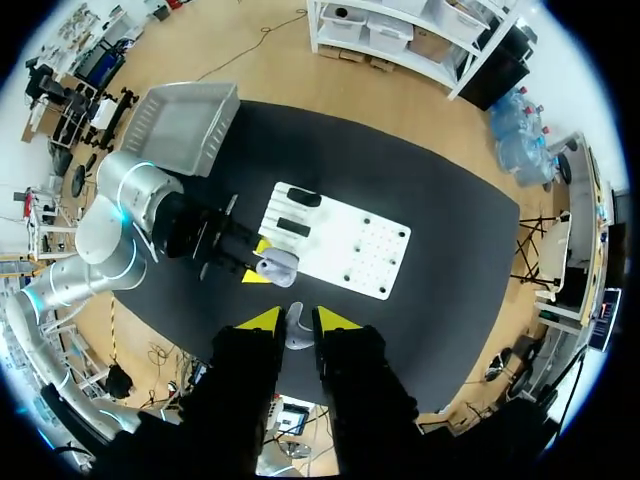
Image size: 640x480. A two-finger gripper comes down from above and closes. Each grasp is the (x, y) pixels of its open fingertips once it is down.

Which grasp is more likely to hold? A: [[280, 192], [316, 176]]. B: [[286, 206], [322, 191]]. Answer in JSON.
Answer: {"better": "B", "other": "slips"}

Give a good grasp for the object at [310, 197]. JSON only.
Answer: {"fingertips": [[301, 211], [308, 189]]}

